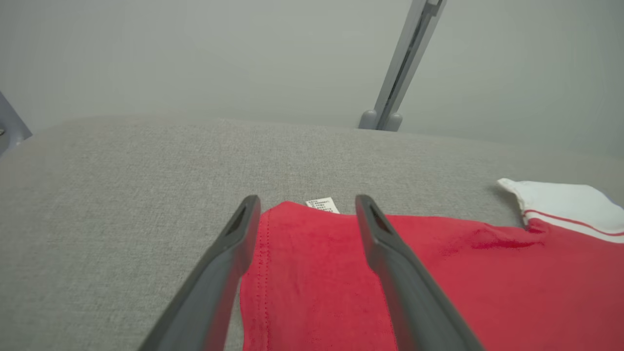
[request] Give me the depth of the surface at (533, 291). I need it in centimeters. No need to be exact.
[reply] 18
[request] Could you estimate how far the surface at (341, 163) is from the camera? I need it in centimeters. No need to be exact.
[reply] 27
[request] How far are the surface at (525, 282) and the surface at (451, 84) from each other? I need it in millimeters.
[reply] 581
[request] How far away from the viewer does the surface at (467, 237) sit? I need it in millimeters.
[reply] 197
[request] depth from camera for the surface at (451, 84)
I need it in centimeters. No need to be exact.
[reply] 61
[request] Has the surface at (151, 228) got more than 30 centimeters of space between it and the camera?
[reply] no
